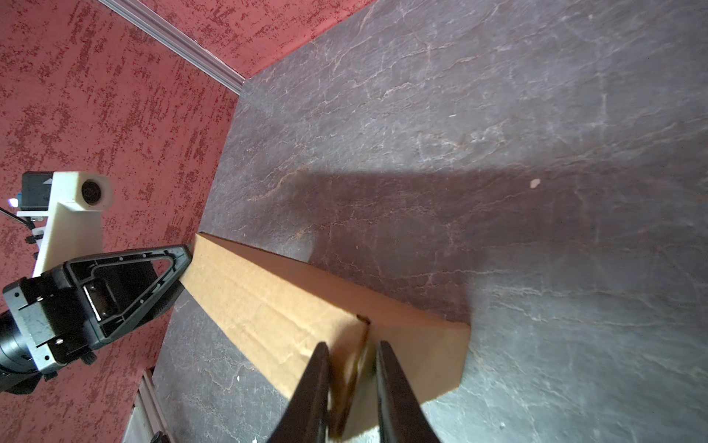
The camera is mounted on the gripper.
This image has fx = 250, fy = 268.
Compute the distance between the fingertips and the box at <276, 306>. (Unit: centimetres) Reply in plain English.

The gap from the gripper tips to the box at <276, 306> is around 4.9 cm.

